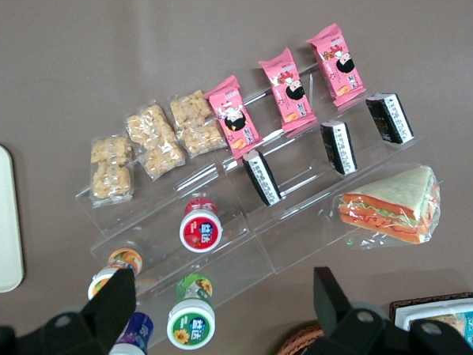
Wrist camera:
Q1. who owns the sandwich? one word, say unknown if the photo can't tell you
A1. Unknown

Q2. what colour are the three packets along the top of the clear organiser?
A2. pink

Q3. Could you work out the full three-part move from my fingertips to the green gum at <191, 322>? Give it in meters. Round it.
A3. Expressed in the hand's own frame, the displacement to the green gum at <191, 322> is 0.05 m left, 0.15 m down and 0.17 m forward.

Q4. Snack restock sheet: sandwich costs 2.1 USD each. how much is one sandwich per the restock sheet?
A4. One sandwich costs 2.1 USD.

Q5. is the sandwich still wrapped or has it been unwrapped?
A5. still wrapped

